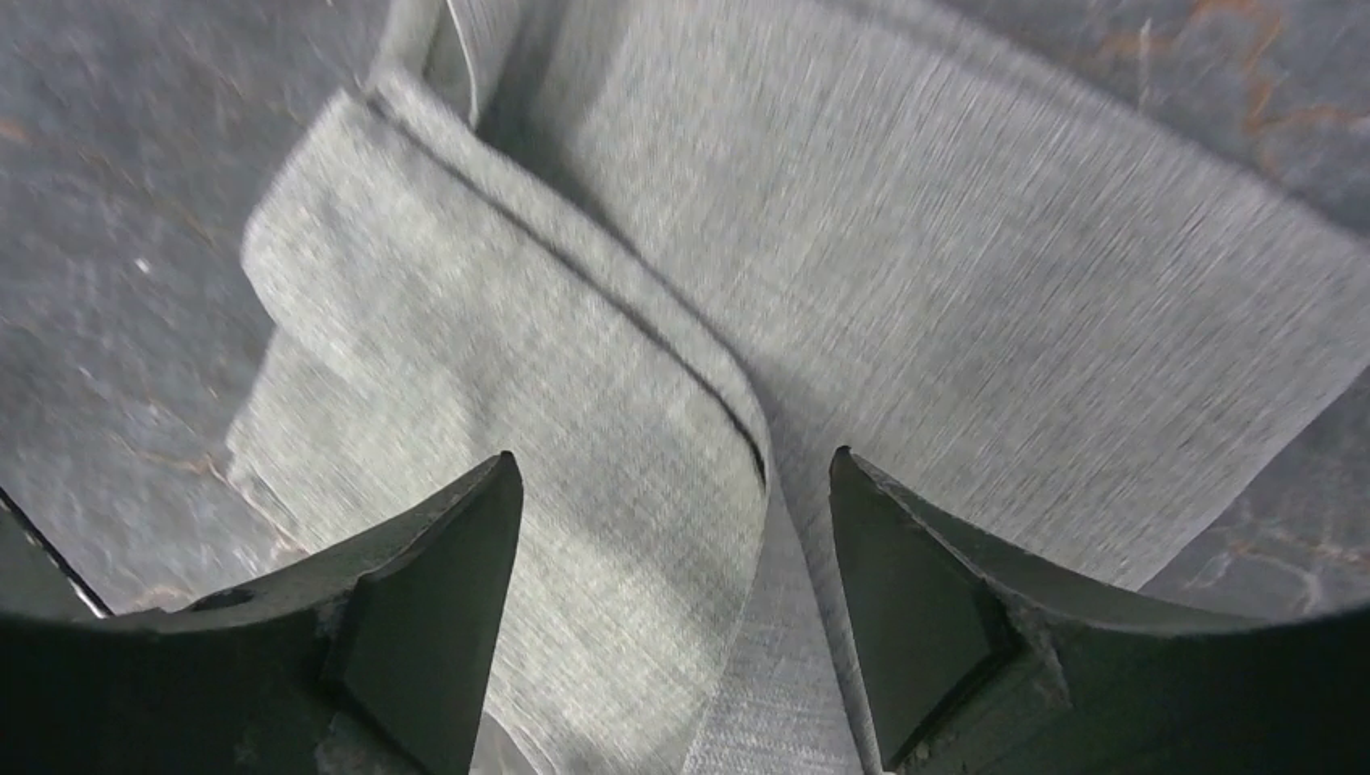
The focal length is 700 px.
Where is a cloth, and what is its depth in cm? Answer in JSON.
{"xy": [792, 233], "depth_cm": 17.8}
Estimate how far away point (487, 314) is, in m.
0.192
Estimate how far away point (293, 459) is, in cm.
25.9
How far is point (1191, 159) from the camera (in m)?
0.144
